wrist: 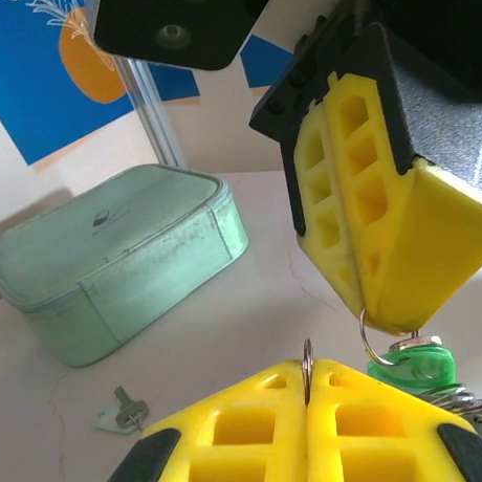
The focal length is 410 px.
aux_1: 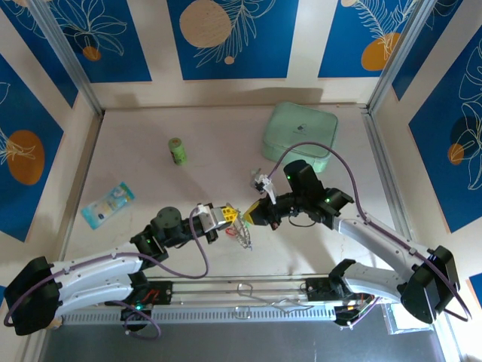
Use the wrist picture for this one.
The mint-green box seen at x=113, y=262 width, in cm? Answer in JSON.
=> {"answer_cm": 24.1}
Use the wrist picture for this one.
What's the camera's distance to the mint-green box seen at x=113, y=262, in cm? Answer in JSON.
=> {"answer_cm": 40.3}
